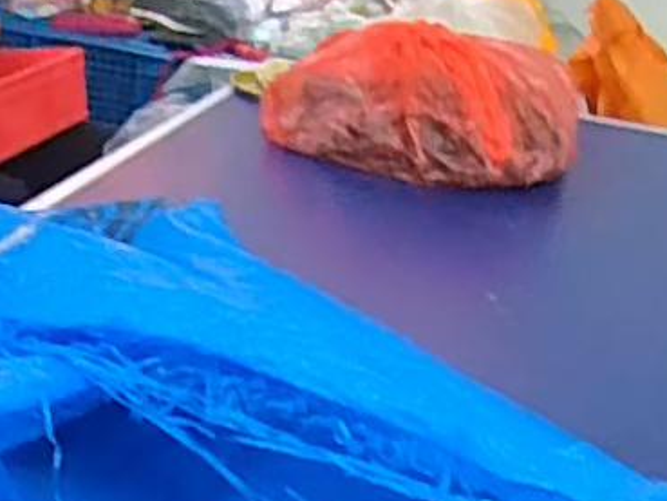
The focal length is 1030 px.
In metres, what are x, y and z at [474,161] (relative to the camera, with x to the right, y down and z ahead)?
(0.151, -0.095, 1.104)

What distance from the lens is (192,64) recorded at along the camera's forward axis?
1.610m

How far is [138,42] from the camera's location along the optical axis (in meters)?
1.627

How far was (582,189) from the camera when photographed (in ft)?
4.020

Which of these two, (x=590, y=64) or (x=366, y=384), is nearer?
(x=366, y=384)

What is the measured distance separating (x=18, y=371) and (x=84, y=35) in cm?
123.3

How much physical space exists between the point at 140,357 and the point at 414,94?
2.219ft

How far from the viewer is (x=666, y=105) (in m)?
1.572

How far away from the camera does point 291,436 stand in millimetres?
467

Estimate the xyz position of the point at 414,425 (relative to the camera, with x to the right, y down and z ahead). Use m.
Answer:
(0.035, 0.075, 0.443)

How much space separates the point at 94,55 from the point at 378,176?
656 mm

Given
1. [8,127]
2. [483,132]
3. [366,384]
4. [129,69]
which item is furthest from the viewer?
[129,69]

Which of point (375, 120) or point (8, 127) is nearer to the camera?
point (375, 120)

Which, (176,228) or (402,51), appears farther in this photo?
(402,51)

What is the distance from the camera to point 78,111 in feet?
4.596

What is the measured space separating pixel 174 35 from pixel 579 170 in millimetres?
747

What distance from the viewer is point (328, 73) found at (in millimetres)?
1176

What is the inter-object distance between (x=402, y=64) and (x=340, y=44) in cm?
8.8

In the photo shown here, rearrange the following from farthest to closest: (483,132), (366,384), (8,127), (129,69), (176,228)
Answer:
(129,69) > (8,127) > (483,132) > (176,228) > (366,384)

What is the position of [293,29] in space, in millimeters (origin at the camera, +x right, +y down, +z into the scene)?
(-66, -367, 1708)

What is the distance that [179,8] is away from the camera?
1743 millimetres

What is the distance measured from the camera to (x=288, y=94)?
1.191 metres

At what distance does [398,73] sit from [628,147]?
0.373 meters
